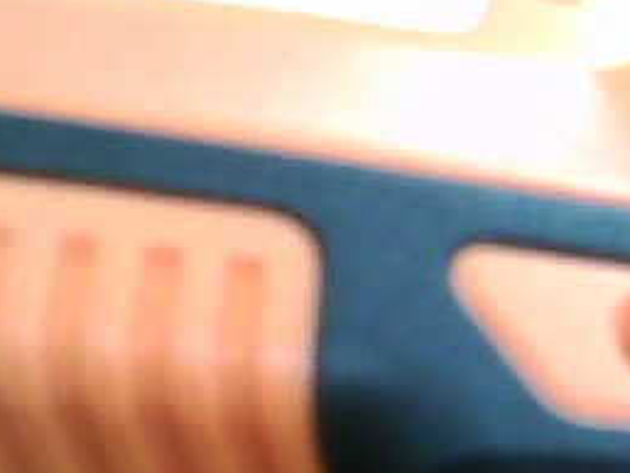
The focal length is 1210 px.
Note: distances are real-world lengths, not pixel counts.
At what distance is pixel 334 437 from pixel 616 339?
0.048ft

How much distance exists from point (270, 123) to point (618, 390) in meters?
0.023

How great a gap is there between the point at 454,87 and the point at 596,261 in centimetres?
1.4

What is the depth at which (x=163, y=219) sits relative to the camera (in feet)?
0.202

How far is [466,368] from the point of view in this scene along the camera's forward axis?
0.058 metres

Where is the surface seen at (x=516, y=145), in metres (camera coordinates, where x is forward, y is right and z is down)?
(0.065, 0.011, -0.005)

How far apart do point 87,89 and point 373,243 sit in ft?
0.058

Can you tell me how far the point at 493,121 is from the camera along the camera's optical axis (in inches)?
2.62

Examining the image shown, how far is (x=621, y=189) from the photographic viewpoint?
0.208 feet

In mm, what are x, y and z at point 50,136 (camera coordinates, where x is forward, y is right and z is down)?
(63, -13, -5)

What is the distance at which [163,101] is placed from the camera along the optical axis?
0.066 m

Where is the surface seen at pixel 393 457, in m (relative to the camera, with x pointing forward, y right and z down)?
(0.058, 0.004, 0.010)

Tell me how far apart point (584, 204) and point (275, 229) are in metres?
0.016

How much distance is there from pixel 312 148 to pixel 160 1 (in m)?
0.016

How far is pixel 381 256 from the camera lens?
0.198ft

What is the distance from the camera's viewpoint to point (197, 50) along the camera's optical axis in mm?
69

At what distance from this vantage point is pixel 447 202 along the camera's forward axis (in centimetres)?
6.2

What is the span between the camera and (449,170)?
0.063 metres
